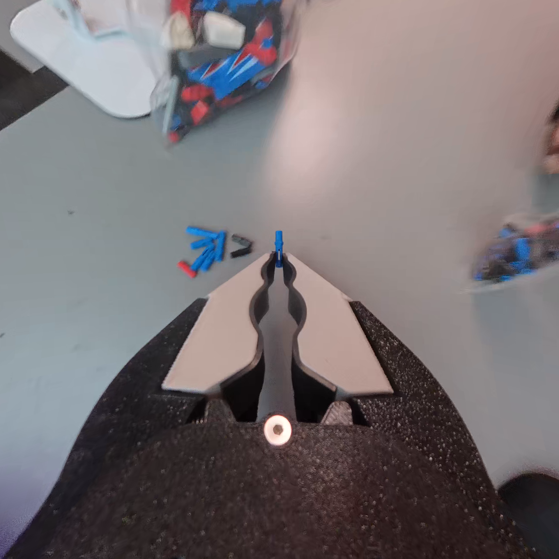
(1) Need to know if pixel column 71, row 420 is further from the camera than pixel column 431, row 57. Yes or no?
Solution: No
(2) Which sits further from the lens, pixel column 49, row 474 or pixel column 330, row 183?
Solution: Pixel column 330, row 183
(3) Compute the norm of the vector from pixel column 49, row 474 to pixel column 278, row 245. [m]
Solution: 0.188 m
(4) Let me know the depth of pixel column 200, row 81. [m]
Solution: 0.170 m
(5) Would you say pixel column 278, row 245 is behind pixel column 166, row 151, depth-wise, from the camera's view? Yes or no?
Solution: No
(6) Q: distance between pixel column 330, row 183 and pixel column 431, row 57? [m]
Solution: 0.207 m
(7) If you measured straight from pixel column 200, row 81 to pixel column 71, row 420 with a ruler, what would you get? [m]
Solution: 0.240 m
